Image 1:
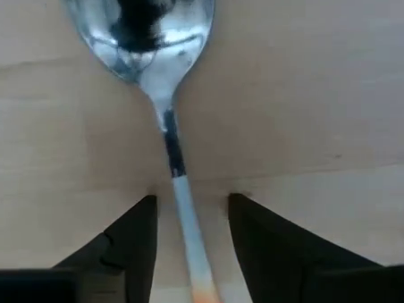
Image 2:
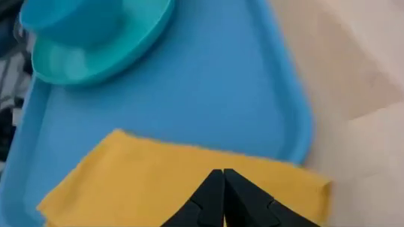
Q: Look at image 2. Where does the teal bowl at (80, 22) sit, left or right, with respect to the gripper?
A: left
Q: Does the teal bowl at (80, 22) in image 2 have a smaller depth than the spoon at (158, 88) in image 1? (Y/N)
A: N
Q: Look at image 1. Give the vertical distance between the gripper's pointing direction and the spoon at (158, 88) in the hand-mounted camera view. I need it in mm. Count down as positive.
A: -43
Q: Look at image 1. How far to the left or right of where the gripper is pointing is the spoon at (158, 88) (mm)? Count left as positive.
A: +12
